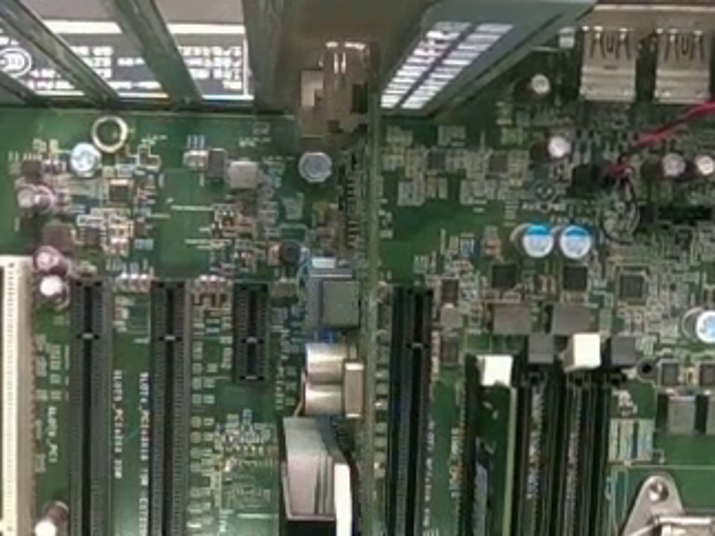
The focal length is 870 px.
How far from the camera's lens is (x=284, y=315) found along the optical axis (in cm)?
22.4

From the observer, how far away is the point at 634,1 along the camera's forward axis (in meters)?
0.193

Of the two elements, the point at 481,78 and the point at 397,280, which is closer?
the point at 481,78

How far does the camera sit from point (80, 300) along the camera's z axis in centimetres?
21.6

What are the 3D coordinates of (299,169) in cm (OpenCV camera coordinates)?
(-1.5, -2.5, 22.3)

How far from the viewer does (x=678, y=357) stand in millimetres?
234

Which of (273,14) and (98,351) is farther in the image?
(98,351)

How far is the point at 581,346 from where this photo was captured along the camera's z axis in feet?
0.699

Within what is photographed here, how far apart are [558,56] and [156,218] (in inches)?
4.21

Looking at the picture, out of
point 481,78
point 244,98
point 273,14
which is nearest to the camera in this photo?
point 273,14

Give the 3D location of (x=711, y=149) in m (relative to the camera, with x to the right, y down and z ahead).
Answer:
(0.090, -0.030, 0.232)

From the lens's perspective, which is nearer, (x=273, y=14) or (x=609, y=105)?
(x=273, y=14)

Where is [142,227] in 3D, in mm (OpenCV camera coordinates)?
(-55, -10, 220)

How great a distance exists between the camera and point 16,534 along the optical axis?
0.678 feet

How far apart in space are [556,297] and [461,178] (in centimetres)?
3.9

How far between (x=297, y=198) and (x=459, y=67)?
7.1 centimetres

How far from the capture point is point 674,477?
0.767ft

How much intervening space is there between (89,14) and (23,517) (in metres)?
0.133

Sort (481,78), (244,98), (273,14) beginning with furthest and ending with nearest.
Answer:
(244,98) → (481,78) → (273,14)

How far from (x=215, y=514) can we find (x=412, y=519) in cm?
5.1

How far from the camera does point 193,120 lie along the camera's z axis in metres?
0.221

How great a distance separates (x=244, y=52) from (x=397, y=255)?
7.9cm

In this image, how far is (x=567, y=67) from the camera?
219 mm
